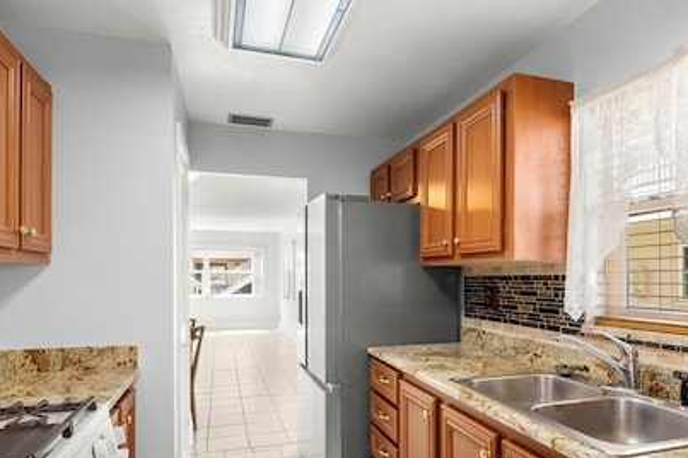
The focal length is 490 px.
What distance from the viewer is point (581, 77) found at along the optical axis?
215 centimetres

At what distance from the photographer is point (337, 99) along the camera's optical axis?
3225 mm

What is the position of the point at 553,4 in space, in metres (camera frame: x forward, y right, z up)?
(2.09, 0.89, 0.93)

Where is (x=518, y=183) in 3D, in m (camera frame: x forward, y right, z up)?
(2.08, 0.75, 0.19)

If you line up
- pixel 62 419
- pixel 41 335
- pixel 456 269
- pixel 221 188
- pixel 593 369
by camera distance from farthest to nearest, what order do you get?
pixel 221 188
pixel 456 269
pixel 41 335
pixel 593 369
pixel 62 419

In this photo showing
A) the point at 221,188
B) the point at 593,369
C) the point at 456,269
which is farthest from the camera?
the point at 221,188

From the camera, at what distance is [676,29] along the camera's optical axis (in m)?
1.71

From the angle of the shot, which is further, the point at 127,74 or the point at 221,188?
the point at 221,188

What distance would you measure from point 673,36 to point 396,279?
1716 mm

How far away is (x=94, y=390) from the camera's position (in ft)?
6.23

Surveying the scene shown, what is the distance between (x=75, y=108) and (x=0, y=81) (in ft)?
1.81

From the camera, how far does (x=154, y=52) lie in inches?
101

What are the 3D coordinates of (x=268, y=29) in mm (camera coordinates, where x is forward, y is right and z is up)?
(2254, -313, 847)

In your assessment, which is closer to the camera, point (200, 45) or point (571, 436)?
point (571, 436)

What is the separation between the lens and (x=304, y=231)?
3.22m

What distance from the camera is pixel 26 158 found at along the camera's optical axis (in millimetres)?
2091

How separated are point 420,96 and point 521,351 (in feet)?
5.62

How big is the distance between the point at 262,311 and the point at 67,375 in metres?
9.34

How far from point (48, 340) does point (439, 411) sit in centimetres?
182

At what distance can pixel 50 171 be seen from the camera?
238cm

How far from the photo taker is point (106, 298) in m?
2.40

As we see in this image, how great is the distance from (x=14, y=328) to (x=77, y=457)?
1.31 m

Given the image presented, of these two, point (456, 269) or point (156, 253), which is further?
point (456, 269)
